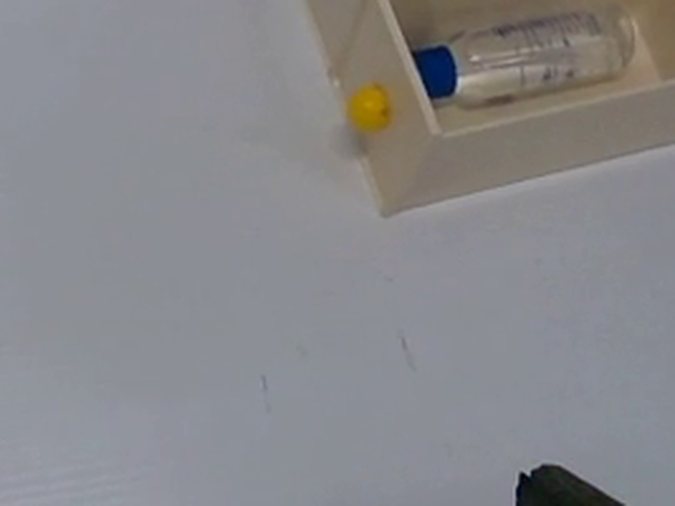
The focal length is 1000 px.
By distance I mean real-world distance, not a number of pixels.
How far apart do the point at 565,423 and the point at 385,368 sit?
0.083 metres

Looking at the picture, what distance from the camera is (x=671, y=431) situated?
441 mm

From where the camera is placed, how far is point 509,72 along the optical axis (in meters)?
0.478

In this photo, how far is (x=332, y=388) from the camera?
415mm

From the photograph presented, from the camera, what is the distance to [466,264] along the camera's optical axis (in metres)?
0.451

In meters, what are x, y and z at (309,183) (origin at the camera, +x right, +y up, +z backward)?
(-0.013, 0.030, -0.450)

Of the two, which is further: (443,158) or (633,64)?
(633,64)

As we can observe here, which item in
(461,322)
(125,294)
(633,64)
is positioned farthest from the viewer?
(633,64)

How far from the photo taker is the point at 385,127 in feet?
1.408

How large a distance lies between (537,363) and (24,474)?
0.223 meters

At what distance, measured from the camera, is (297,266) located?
17.04 inches

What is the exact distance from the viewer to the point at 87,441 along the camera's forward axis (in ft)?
1.258

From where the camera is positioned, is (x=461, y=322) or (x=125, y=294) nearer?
(x=125, y=294)

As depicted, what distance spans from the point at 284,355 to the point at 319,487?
0.057 m

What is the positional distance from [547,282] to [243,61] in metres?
0.171

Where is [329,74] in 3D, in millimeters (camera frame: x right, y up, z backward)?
(-4, 81, -472)

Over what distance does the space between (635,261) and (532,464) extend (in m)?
0.113

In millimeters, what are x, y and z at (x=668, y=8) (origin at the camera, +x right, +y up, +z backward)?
(156, 114, -495)

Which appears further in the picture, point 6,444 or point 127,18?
point 127,18

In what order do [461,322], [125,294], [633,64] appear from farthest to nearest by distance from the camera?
[633,64]
[461,322]
[125,294]

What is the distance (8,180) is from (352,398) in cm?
17.2

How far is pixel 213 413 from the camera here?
39.9cm

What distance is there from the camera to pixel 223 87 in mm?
460
